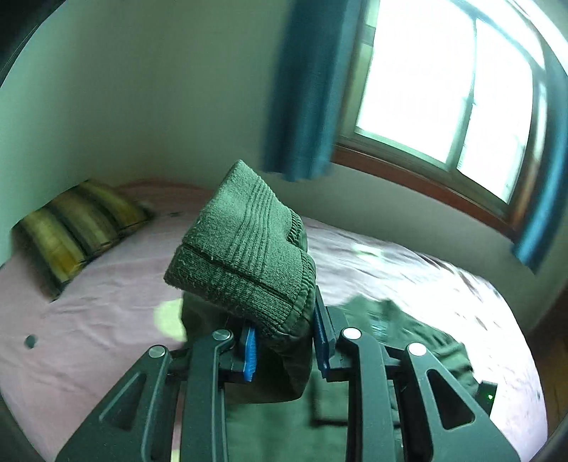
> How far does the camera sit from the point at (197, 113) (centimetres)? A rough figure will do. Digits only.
80
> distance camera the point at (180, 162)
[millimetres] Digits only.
906
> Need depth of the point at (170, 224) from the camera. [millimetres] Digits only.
561
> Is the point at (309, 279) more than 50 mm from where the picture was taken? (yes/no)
yes
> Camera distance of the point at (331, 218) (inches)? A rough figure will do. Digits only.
35
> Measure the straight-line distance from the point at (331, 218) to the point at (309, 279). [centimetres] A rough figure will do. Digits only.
81
